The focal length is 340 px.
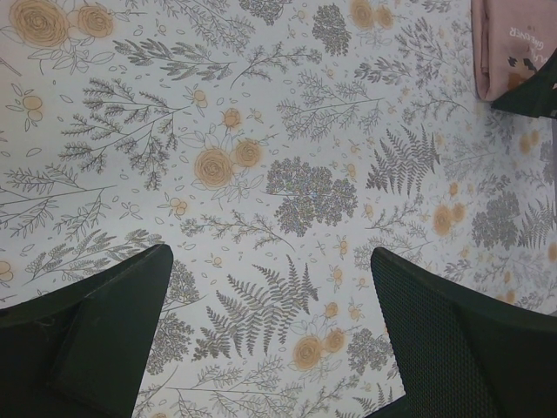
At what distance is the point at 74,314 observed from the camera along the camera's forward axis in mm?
79

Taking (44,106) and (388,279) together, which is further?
(44,106)

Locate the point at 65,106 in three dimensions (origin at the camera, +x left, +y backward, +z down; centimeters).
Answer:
(17.0, -27.9, -8.7)

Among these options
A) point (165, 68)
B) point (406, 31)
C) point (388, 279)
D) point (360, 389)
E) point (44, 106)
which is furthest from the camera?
point (406, 31)

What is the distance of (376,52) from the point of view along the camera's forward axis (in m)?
0.447

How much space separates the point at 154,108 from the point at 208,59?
0.076 meters

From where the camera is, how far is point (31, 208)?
0.268 metres

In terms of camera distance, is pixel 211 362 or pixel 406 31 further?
pixel 406 31

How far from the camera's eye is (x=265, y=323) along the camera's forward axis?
37.0cm

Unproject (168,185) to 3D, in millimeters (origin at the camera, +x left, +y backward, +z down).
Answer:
(97, -320, -25)

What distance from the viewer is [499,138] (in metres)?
0.590

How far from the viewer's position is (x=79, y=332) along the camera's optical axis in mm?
81

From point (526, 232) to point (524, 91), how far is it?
0.880 feet

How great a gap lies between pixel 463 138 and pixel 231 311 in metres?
0.451

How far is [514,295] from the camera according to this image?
0.620 metres

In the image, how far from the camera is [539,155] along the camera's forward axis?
0.657 meters

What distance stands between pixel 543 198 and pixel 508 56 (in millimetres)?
293

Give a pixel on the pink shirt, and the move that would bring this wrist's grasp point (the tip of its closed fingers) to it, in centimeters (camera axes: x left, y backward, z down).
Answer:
[509,43], offset (-39.9, -41.4, -29.9)
